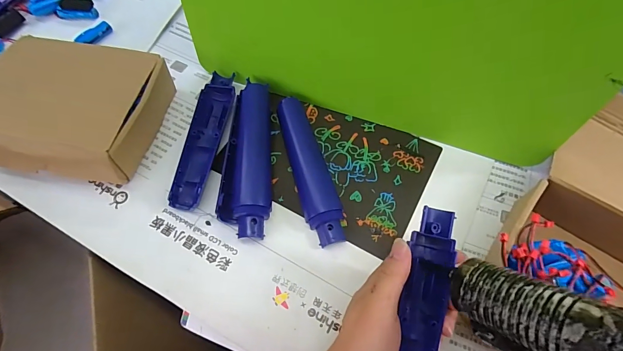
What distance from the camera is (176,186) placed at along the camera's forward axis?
1.115ft

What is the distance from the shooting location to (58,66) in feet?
1.213

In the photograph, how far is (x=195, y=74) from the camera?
0.421 metres

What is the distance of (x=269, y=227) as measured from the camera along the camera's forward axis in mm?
334

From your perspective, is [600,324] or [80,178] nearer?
[600,324]

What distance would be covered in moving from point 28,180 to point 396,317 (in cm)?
36.8

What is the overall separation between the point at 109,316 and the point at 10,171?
8.35 inches

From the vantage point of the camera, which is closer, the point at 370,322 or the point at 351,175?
the point at 370,322

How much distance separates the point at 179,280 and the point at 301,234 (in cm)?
12.0

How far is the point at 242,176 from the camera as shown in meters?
0.336

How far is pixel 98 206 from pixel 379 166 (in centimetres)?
29.4

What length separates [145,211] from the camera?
34.0cm

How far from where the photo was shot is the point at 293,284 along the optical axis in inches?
12.26

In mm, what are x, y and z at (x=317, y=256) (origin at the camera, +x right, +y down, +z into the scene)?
(5, 77, 321)

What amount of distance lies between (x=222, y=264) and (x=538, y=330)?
248 mm

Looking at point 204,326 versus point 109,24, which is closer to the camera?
point 204,326

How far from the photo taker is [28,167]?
32.9 centimetres

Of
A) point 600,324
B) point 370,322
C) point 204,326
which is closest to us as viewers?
point 600,324

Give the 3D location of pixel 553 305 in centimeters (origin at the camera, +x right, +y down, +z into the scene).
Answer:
(12.6, 6.8, 17.6)

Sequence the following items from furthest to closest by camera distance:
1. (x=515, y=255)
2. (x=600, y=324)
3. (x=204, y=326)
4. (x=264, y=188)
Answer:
(x=264, y=188) → (x=204, y=326) → (x=515, y=255) → (x=600, y=324)

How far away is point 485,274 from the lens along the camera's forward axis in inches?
8.27

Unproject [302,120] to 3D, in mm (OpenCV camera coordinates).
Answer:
(-10, -61, 375)

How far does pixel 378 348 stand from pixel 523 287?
0.323 feet
